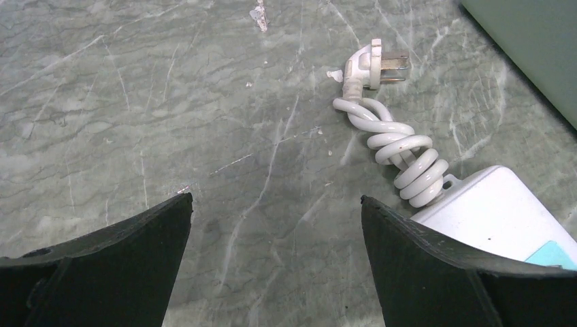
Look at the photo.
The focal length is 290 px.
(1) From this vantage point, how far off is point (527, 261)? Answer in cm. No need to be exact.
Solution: 14cm
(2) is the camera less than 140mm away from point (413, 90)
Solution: no
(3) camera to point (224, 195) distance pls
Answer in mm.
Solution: 178mm
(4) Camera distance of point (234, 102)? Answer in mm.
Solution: 202mm
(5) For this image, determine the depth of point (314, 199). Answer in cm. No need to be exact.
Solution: 18cm
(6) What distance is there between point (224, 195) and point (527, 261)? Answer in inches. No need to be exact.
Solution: 6in
